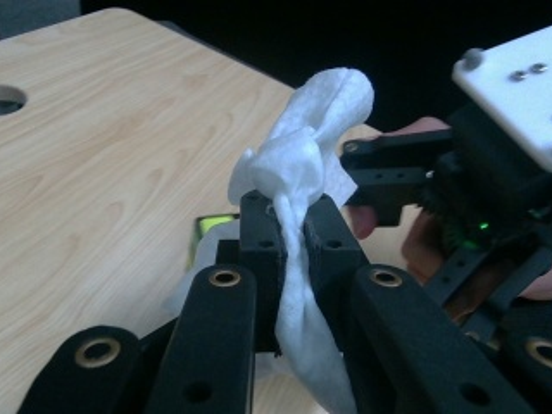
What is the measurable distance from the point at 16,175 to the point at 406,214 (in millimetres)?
334

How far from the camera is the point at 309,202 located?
0.10m

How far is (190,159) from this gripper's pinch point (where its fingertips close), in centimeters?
23.8

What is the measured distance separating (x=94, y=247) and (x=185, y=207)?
75mm

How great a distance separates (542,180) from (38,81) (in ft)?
1.33

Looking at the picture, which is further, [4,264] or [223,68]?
[223,68]

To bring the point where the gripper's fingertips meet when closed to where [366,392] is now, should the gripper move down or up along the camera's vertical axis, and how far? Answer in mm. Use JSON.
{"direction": "down", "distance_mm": 26}

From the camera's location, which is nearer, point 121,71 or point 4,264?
point 4,264

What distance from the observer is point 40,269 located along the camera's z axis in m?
0.23

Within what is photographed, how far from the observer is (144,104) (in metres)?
0.37

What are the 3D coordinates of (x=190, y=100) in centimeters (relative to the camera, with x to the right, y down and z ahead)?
(-9.1, -11.3, 39.4)

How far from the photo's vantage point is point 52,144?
30.2cm

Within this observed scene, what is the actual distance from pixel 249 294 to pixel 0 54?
0.44 meters

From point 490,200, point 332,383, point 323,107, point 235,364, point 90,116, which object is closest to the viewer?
point 235,364

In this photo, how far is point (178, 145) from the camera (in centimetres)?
34.2

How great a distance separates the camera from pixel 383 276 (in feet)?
0.25

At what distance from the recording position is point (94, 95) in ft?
1.17

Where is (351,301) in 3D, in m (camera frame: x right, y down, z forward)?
(0.014, 0.018, 0.074)

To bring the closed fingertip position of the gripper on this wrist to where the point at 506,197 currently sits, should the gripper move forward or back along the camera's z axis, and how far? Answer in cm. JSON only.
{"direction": "forward", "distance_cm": 2.5}

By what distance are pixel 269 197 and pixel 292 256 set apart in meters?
0.02

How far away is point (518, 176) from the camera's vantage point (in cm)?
13.1

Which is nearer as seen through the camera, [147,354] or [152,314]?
[147,354]

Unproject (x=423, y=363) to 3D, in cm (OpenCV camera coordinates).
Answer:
(2.0, 2.2, 5.3)

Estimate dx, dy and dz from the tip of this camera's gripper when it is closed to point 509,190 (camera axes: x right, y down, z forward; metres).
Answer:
(0.078, -0.013, 0.019)

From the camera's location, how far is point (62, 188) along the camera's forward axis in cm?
27.5

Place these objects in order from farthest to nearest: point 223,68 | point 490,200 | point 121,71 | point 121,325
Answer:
point 223,68 → point 121,71 → point 121,325 → point 490,200

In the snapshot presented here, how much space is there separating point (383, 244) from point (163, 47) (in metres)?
0.35
